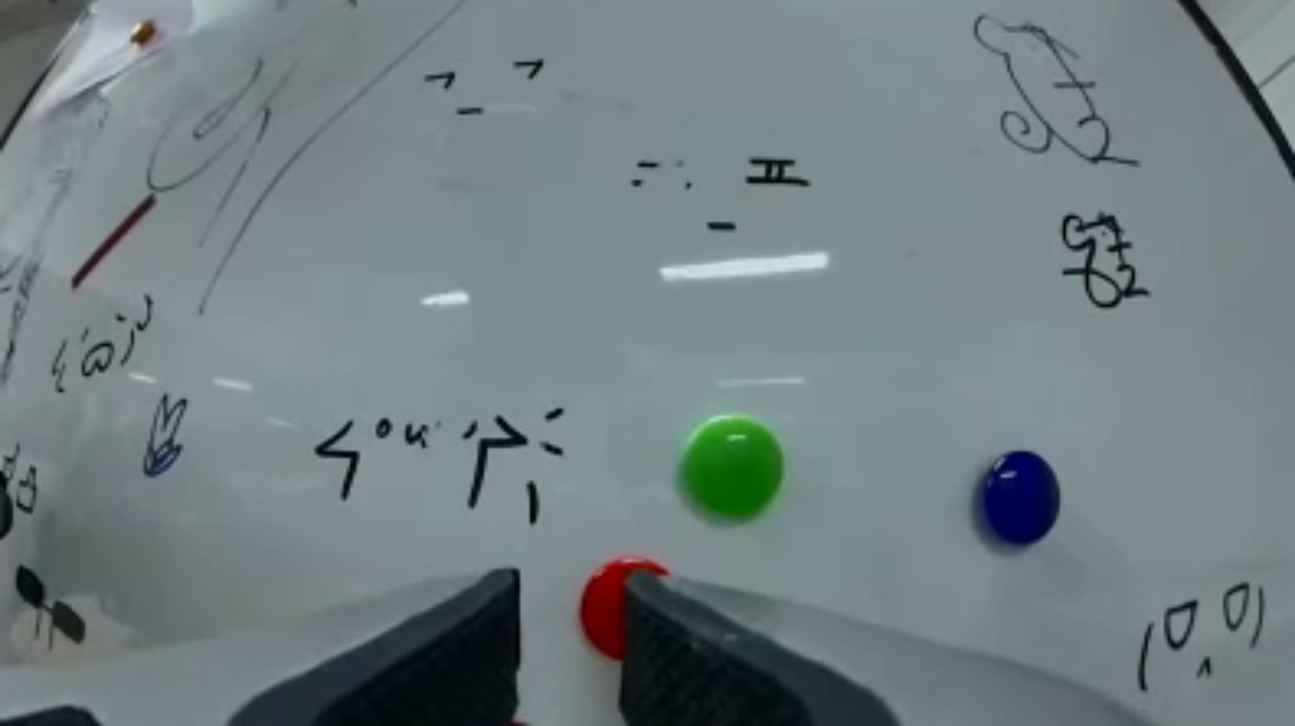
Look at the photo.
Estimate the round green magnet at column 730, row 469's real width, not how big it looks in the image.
3.0 centimeters
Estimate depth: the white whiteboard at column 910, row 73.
18.5 centimeters
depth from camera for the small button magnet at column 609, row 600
13.5 centimeters
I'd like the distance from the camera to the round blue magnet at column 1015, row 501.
11.7 centimeters
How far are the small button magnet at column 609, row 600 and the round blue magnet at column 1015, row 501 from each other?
12.8 centimeters
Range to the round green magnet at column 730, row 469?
13.6 centimeters
